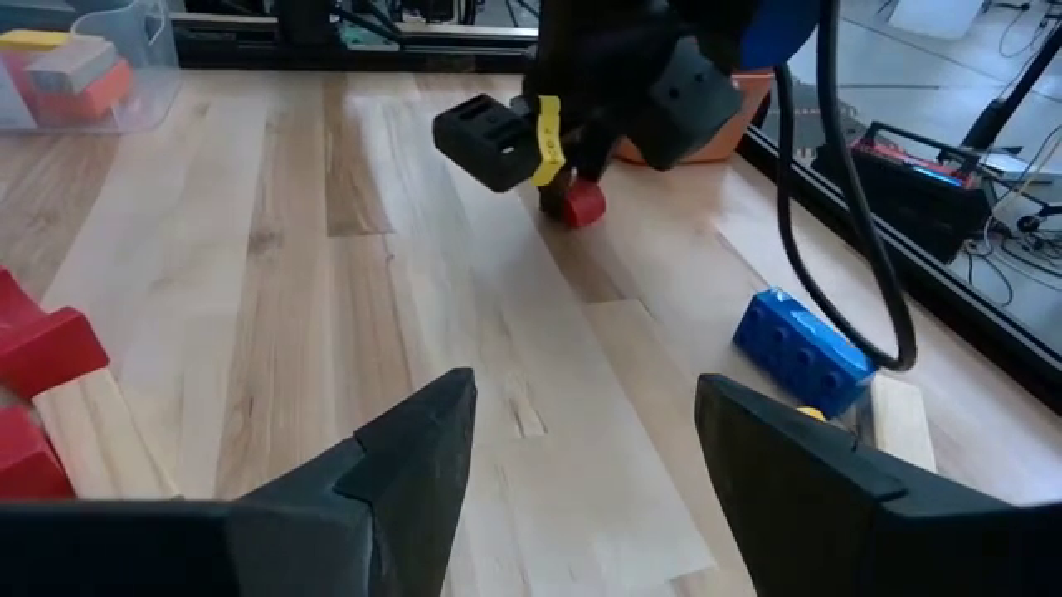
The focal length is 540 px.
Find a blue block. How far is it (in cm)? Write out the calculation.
Position in the image: (794, 347)
Edges: (778, 383), (825, 324)
Size in pixels = sqrt((825 - 778)**2 + (383 - 324)**2) = 75 px
Real size ~ 3.8 cm
Distance = focal length * real size / size in pixels = 540 * 3.8 / 75 = 27.4 cm
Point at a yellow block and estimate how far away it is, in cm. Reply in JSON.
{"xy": [27, 40], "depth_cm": 33.8}
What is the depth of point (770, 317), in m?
0.273
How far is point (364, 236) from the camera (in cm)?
32.9
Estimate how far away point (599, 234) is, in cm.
36.2
